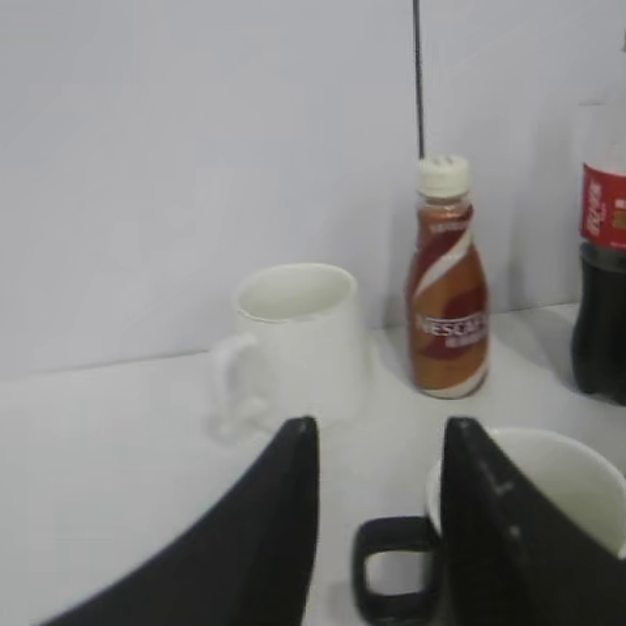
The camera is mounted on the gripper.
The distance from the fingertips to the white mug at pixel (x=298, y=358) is 11 inches.
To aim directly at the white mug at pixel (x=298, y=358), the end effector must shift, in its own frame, down.
